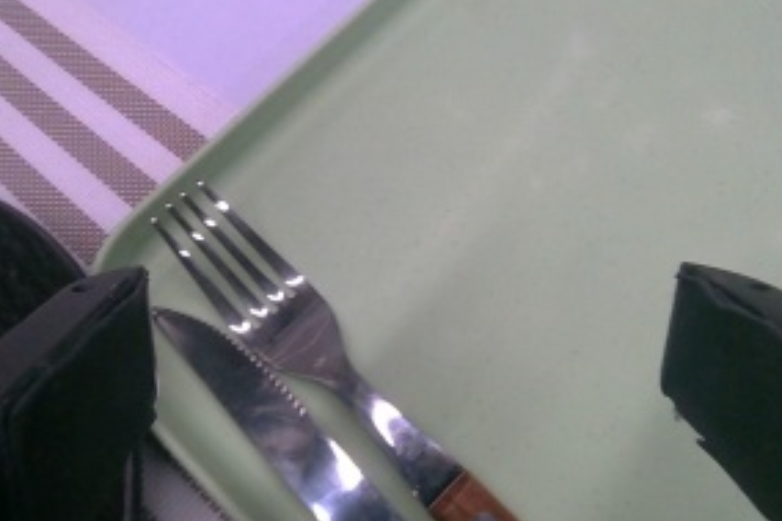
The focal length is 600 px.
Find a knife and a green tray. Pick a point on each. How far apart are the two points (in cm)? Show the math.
Knife: pixel (320, 472), depth ≈ 14.9 cm
Green tray: pixel (607, 106), depth ≈ 18.7 cm
Difference in the image plane ≈ 13.4 cm
Depth difference = 18.7 - 14.9 = 3.8 cm
Total distance = √(difference in the image plane² + depth difference²) = √(13.4² + 3.8²) = 13.9 cm
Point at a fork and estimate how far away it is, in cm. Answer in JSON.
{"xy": [279, 318], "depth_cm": 16.9}
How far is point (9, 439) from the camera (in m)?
0.06
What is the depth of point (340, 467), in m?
0.15
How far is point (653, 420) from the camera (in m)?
0.15
